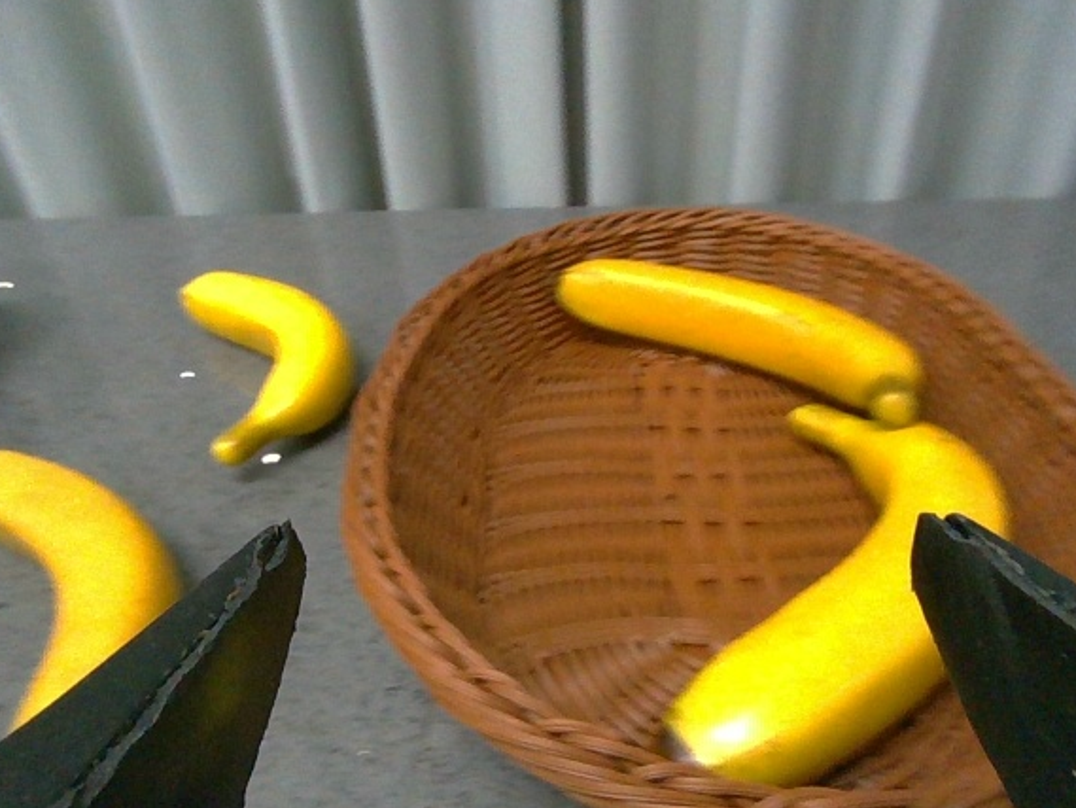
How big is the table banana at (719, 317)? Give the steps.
Actual size ~ 17.5 cm
Edge pixels: (571, 267), (920, 385)
Size in pixels = sqrt((920 - 571)**2 + (385 - 267)**2) = 368 px
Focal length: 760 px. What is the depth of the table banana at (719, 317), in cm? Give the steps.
Distance = focal length * actual size / size in pixels = 760 * 17.5 / 368 = 36.1 cm
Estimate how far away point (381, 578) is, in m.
0.209
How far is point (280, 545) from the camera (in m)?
0.093
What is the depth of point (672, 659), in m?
0.246
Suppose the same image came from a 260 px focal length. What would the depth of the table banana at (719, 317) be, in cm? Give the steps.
Distance = focal length * actual size / size in pixels = 260 * 17.5 / 368 = 12.4 cm
